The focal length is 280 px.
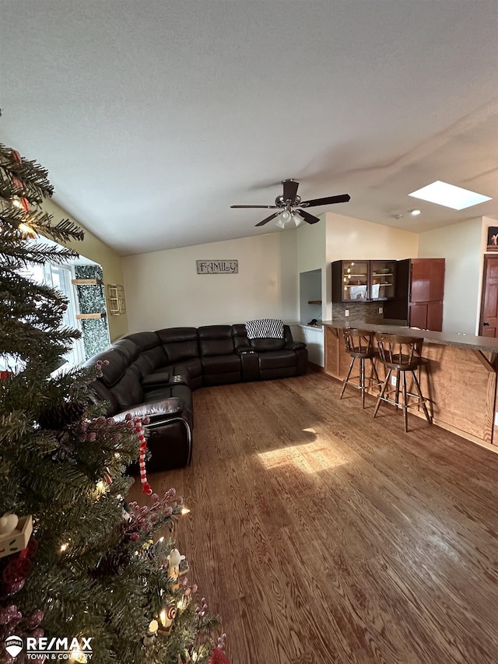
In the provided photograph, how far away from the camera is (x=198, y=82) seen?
1.40 m

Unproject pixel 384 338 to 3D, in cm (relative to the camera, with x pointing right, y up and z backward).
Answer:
(148, -7, -307)

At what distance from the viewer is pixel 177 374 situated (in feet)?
12.9

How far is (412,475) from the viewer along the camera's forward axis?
2.23 metres

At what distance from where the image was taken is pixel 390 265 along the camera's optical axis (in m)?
5.16

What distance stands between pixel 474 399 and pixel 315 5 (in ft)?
10.2

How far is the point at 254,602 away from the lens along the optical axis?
1.37 m

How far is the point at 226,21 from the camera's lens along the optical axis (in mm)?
1118

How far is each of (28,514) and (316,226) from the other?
5512 mm

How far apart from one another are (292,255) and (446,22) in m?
4.89

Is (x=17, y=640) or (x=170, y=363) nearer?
(x=17, y=640)

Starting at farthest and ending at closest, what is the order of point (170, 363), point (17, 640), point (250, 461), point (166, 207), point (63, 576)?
1. point (170, 363)
2. point (166, 207)
3. point (250, 461)
4. point (63, 576)
5. point (17, 640)

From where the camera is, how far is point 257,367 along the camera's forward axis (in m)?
5.00

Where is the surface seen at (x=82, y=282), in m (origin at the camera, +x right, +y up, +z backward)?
(-1.93, 0.58, -3.26)

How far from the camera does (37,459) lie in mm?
589

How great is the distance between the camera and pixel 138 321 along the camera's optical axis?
5.65 m

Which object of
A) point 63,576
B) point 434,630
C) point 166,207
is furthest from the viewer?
point 166,207

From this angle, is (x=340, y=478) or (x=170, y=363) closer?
(x=340, y=478)

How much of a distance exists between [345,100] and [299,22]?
0.74 meters

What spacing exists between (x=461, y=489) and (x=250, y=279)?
4896 mm

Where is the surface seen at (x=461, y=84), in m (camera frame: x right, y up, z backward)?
(1.38, 1.60, -1.81)

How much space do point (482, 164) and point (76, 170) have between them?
3.89 meters

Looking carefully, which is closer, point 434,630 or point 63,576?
point 63,576
